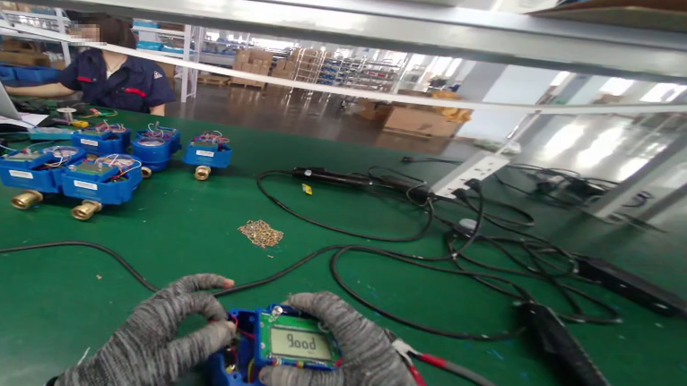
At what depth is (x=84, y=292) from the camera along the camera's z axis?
28.9cm

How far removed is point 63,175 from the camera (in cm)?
34.0

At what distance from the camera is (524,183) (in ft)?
4.502

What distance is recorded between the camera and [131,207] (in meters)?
0.459

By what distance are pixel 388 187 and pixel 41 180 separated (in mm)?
817

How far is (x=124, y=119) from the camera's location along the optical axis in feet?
3.670

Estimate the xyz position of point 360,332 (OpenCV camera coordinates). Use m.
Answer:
(0.008, 0.141, 0.252)

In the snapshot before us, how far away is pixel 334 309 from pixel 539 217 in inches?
37.98

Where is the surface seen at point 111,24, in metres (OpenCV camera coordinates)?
(-0.942, -0.960, 0.841)

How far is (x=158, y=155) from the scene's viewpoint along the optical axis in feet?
1.812

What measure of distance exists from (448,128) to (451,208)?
7.007 meters

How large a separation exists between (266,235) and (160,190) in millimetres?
286

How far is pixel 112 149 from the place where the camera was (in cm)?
49.4

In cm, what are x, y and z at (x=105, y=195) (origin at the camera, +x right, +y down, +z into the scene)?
(-39.2, 1.2, 37.2)

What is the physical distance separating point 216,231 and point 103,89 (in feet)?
4.222

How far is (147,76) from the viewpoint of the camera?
3.391ft

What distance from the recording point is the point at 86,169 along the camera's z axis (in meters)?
0.350
